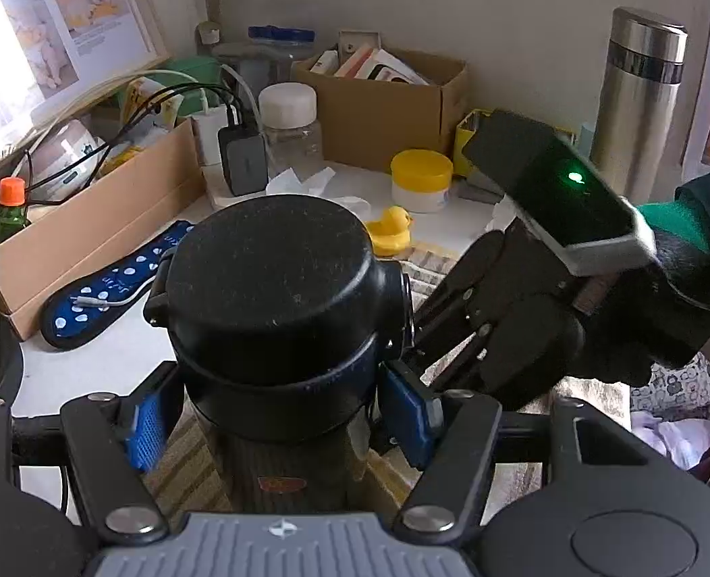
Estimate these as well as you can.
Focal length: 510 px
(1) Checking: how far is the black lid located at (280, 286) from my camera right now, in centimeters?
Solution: Roughly 10.3 centimeters.
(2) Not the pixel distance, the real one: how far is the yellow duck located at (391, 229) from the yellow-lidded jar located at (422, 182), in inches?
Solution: I'd say 3.4 inches.
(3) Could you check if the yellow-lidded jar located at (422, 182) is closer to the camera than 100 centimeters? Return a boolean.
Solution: true
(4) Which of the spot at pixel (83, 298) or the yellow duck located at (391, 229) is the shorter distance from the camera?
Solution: Should be the spot at pixel (83, 298).
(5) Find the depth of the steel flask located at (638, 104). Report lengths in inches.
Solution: Its depth is about 15.9 inches.
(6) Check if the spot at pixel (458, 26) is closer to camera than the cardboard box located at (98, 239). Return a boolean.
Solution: false
